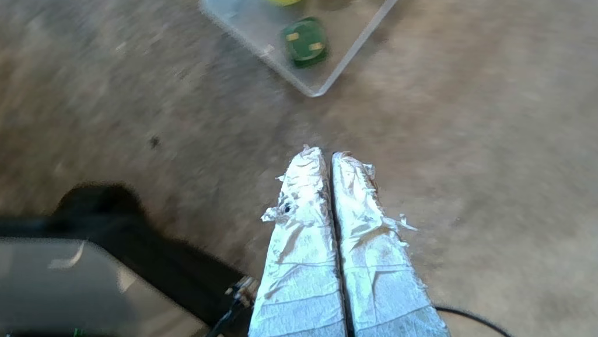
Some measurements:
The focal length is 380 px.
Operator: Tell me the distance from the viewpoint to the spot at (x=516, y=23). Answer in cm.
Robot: 49.4 cm
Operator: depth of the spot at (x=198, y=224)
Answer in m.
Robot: 0.583 m
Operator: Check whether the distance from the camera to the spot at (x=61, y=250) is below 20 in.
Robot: Yes
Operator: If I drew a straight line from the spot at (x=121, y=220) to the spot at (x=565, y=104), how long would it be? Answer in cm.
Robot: 57.4 cm
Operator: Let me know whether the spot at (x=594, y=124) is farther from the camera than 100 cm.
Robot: No
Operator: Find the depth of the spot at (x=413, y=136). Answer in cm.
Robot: 53.1 cm
